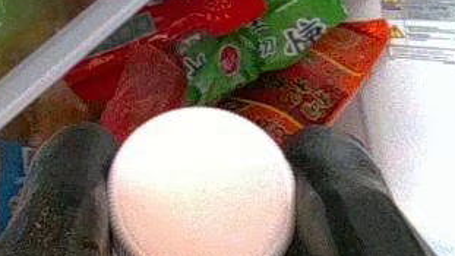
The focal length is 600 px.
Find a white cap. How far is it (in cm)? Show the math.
Pixel: (199, 185)
Endpoints: (110, 207), (293, 207)
Apparent size = 293 - 110 = 183 px
True size ≈ 2.6 cm
Depth = focal length * true size / apparent size = 600 * 2.6 / 183 = 8.5 cm
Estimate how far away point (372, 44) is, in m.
0.535
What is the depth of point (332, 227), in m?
0.074
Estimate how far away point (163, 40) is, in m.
0.474
